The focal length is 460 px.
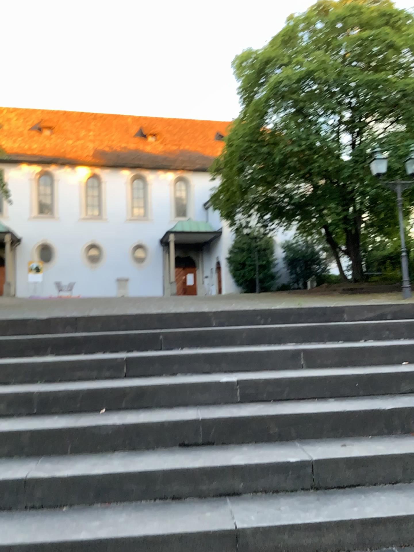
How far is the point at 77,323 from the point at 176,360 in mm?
1014

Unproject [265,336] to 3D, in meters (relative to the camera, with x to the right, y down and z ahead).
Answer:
(0.46, 0.52, 3.62)

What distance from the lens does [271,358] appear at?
332 centimetres

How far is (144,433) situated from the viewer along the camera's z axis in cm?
256

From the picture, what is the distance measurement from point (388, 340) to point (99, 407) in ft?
6.97

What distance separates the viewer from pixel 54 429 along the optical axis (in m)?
2.60

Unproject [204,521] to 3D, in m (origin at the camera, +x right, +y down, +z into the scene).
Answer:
(-0.01, 1.06, 1.94)

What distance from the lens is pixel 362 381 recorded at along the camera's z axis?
9.84 ft

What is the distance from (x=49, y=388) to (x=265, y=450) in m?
1.43

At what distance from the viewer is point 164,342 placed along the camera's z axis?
3566mm

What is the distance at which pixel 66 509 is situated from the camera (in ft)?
6.99

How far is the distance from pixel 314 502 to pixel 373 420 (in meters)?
0.74

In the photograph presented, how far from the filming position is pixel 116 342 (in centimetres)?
354

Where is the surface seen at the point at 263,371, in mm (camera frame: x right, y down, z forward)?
(390, 691, 3166)

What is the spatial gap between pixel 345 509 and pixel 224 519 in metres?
0.54

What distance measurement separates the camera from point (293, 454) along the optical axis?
2.34 metres

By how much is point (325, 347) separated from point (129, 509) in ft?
6.07

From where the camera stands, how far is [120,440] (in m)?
2.52
